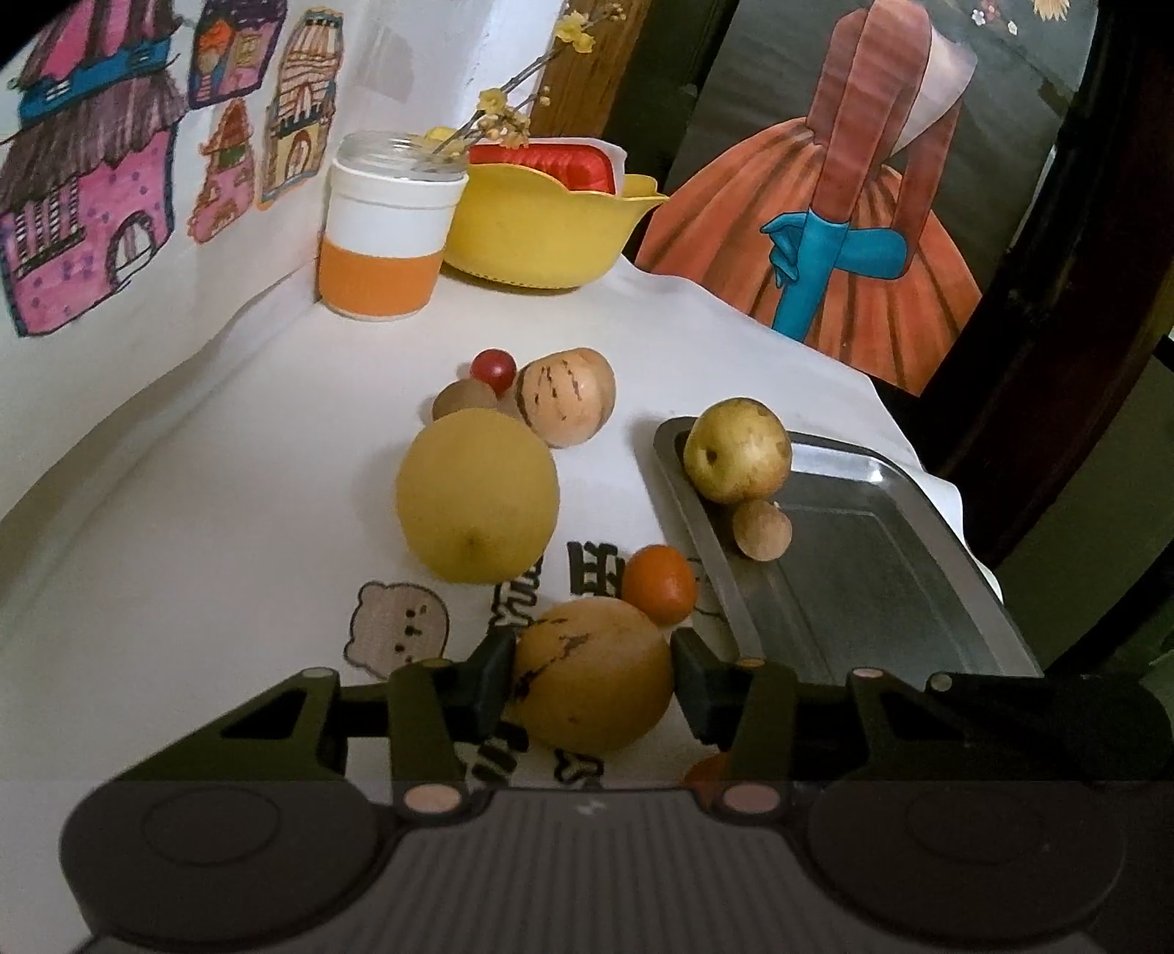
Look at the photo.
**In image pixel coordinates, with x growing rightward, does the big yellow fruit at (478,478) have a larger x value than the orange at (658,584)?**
no

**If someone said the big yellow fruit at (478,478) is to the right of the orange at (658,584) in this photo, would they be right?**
no

